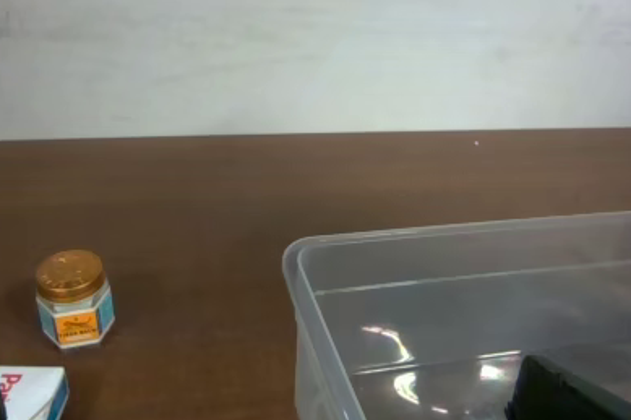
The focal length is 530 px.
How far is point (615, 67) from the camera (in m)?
0.669
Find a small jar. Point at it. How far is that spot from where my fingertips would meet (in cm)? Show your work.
Where the fingertips would meet: pixel (258, 387), depth ≈ 9.5 cm
Small jar: pixel (75, 299), depth ≈ 30.5 cm
Forward = object depth − fingertip depth = 30.5 − 9.5 = 21.0 cm
Right of the fingertips ≈ -10.9 cm
Down from the fingertips ≈ 2.3 cm
Straight-line distance = √(forward² + right² + down²) = √(21.0² + (-10.9)² + 2.3²) = 23.8 cm
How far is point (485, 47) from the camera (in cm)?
63.0
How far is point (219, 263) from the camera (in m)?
0.408
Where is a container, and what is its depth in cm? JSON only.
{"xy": [429, 304], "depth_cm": 29.6}
